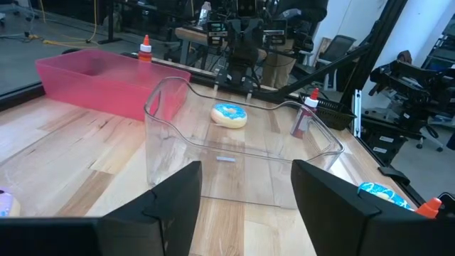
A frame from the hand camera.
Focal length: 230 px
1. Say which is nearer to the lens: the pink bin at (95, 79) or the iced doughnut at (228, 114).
the pink bin
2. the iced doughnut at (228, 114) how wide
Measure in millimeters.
~79 millimeters
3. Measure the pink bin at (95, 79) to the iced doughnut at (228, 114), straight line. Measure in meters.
~0.263 meters
